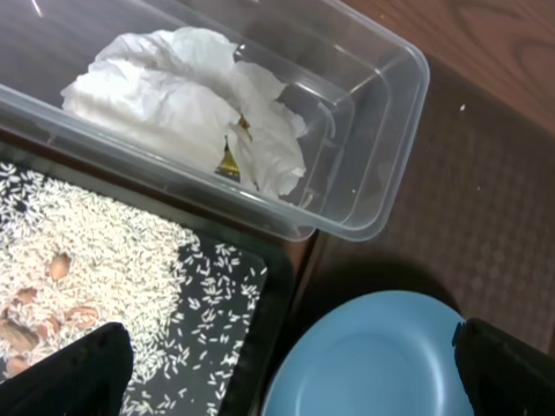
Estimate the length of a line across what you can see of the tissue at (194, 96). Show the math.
Real size ≈ 13.7 cm
Edges: (99, 53), (297, 143)
Size in pixels = √((297 − 99)² + (143 − 53)²) = 217 px
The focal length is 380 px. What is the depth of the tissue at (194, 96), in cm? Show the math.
Depth = focal length × real size ÷ size in pixels = 380 × 13.7 ÷ 217 = 24.0 cm
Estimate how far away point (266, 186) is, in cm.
26.2
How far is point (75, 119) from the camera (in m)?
0.190
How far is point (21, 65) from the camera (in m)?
0.259
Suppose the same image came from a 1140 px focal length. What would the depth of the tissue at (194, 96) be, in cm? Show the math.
Depth = focal length × real size ÷ size in pixels = 1140 × 13.7 ÷ 217 = 72.0 cm
